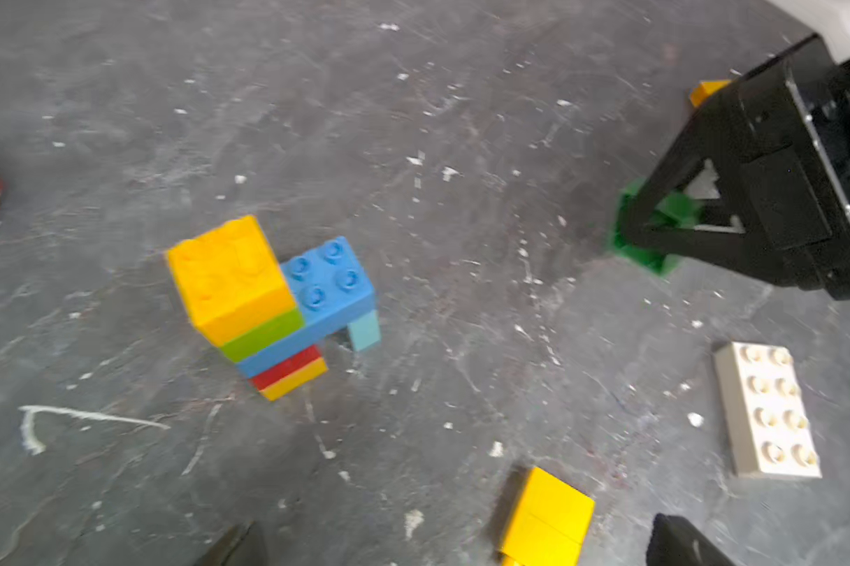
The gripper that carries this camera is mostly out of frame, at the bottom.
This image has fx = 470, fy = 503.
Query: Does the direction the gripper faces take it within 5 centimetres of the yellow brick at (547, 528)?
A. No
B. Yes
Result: A
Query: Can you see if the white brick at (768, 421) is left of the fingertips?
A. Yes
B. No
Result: B
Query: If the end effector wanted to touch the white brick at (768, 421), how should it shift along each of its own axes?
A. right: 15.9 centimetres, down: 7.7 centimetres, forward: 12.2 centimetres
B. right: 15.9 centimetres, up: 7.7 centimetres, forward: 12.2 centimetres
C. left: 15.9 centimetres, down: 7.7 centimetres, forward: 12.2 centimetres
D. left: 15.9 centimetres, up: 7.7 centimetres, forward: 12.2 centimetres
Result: A
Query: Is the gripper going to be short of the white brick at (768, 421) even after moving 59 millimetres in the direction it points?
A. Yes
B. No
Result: A
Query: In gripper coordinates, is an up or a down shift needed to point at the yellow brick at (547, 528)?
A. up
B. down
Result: B
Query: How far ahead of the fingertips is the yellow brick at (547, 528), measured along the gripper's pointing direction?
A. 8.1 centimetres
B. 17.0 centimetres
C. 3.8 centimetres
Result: A
